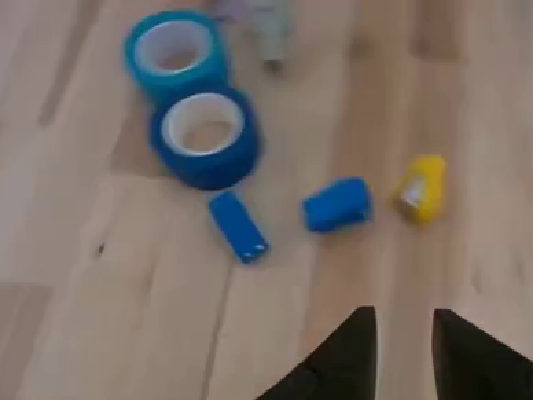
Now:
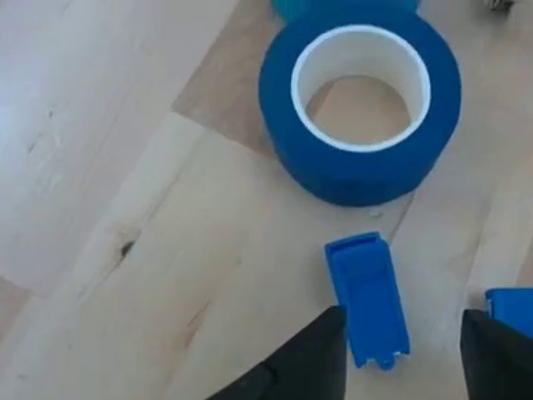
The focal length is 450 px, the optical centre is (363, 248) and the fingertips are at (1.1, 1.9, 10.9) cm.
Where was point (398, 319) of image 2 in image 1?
[254, 230]
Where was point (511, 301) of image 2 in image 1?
[315, 203]
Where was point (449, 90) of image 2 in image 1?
[251, 109]
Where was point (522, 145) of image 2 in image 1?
[309, 128]
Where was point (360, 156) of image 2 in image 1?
[213, 154]
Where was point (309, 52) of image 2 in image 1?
[173, 117]
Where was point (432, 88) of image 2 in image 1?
[243, 112]
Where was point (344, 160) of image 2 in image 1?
[205, 159]
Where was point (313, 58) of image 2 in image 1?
[177, 119]
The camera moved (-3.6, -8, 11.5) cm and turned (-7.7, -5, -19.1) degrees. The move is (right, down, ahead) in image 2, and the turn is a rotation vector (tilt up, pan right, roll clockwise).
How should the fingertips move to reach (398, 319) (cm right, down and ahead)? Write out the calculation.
Same point in image 1: (254, 230)
Lens distortion: small
Corrected for the turn = (254, 230) rotated by (7.7, 5, 19.1) degrees = (314, 142)
Disparity in y = 142 − 319 = -177 px
Pixels from centre = 142 − 248 = -106 px
Depth = (focal length × move down − pixels from centre × move ahead) / disparity = (450 × (-8) − (-106) × 11.5) / (-177) = (-3600 − (-1219)) / (-177) = -2381 / (-177) = 13.5 cm
Right of the camera = (x − centre x) × depth / focal length = (398 − 363) × 13.5 / 450 = 1.1 cm
Down from the camera = (y − centre y) × depth / focal length = (319 − 248) × 13.5 / 450 = 2.1 cm
Offset = (right, down, depth) − fingertips = (1.1, 2.1, 13.5) − (1.1, 1.9, 10.9) = (0.0, 0.2, 2.6) cm
If I closed now, would that point be between the fingertips? no
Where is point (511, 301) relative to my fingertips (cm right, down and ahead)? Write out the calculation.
Same point in image 1: (315, 203)
Lens distortion: small
Corrected for the turn = (315, 203) rotated by (7.7, 5, 19.1) degrees = (381, 135)
Disparity in y = 135 − 301 = -166 px
Pixels from centre = 135 − 248 = -113 px
Depth = (focal length × move down − pixels from centre × move ahead) / disparity = (450 × (-8) − (-113) × 11.5) / (-166) = (-3600 − (-1299.5)) / (-166) = -2300.5 / (-166) = 13.9 cm
Right of the camera = (x − centre x) × depth / focal length = (511 − 363) × 13.9 / 450 = 4.6 cm
Down from the camera = (y − centre y) × depth / focal length = (301 − 248) × 13.9 / 450 = 1.6 cm
Offset = (right, down, depth) − fingertips = (4.6, 1.6, 13.9) − (1.1, 1.9, 10.9) = (3.5, -0.3, 3.0) cm
If I closed now, would that point be between the fingertips? no
